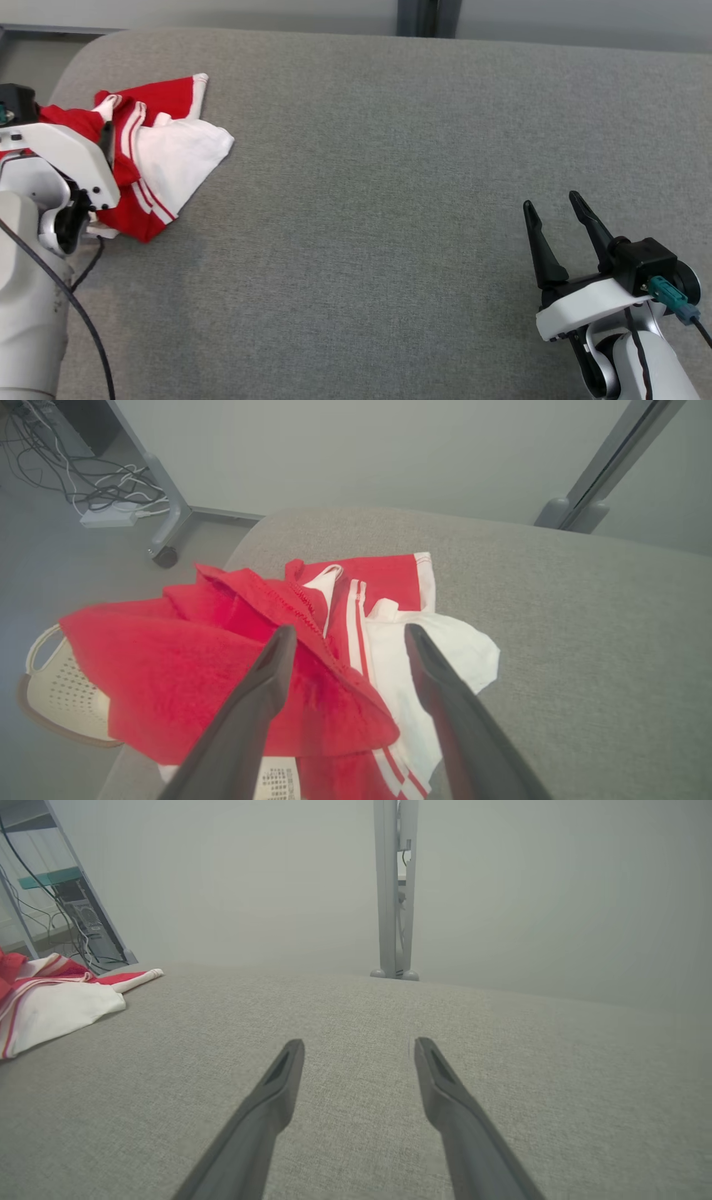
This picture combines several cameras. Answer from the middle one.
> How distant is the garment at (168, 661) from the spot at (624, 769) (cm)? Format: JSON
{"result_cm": 29.0}
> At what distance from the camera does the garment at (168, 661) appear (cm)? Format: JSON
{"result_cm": 13.5}
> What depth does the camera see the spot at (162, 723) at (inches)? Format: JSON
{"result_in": 5.2}
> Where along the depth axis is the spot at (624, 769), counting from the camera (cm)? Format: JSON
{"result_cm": 17.3}
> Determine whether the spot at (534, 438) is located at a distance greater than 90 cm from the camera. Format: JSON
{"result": false}
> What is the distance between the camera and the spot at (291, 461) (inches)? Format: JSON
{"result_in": 23.8}
